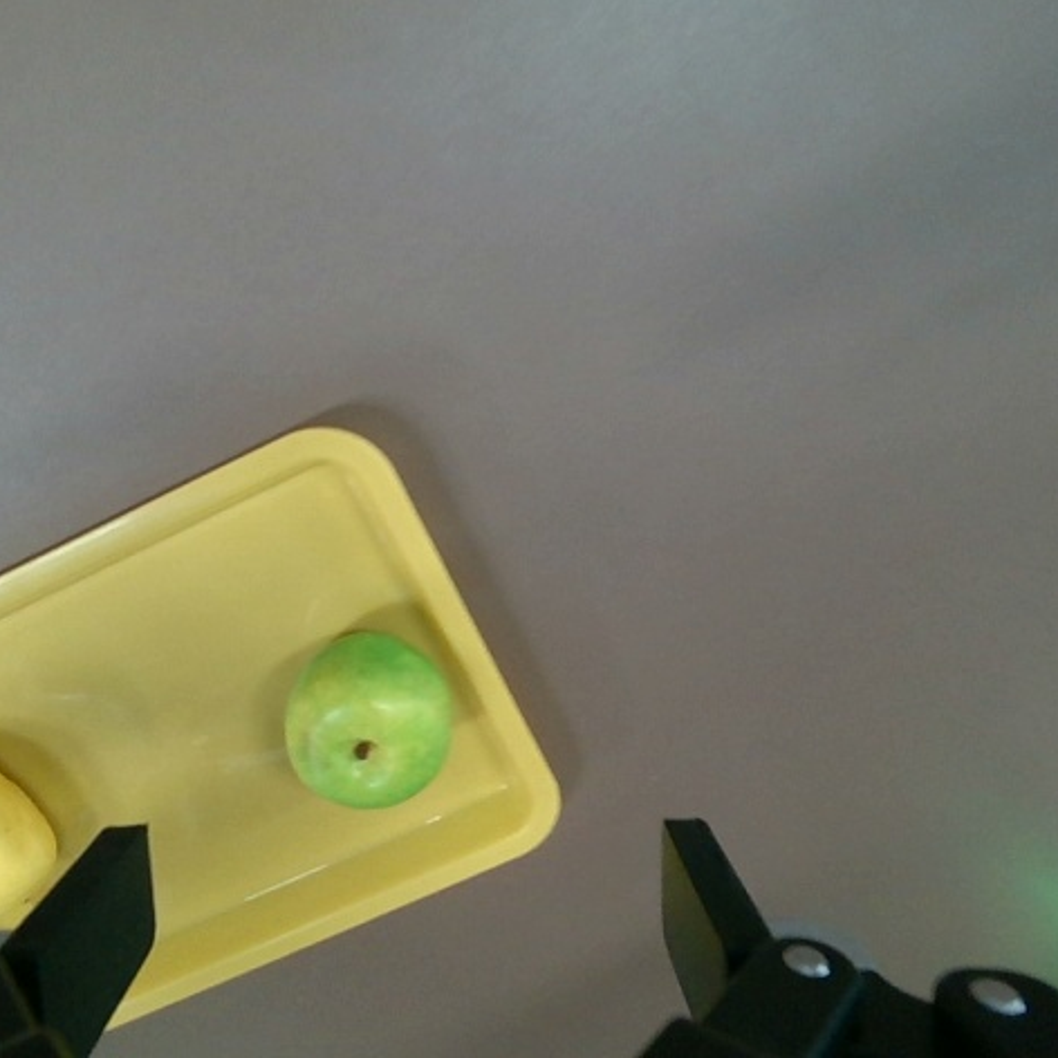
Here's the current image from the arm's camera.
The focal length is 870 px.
1. Width of the apple please.
82 mm.
2. Could you estimate how far the apple is from the camera?
394 mm.
